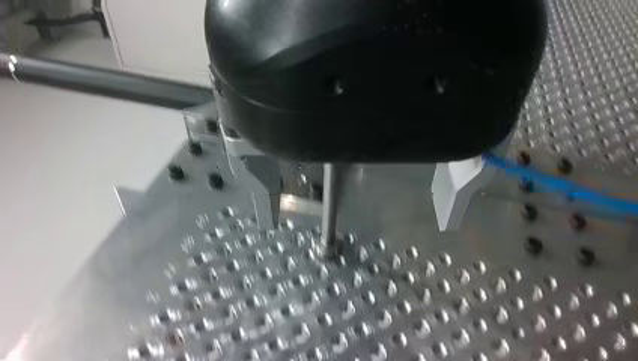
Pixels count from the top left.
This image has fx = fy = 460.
**So is the thin post at (328, 203) further from the camera than 500 millimeters, would you say?**
No

**Quick one: how much further out is the surface at (571, 103) than the surface at (376, 269)? Tell me briefly.**
The surface at (571, 103) is 150 millimeters farther back.

**Which is nearer in depth, the surface at (74, 185) or the surface at (537, 103)? Tell me briefly.**
I'd say the surface at (537, 103).

**Give me the range from the camera to the surface at (474, 316). Tell me briefly.**
Looks like 249 millimeters.

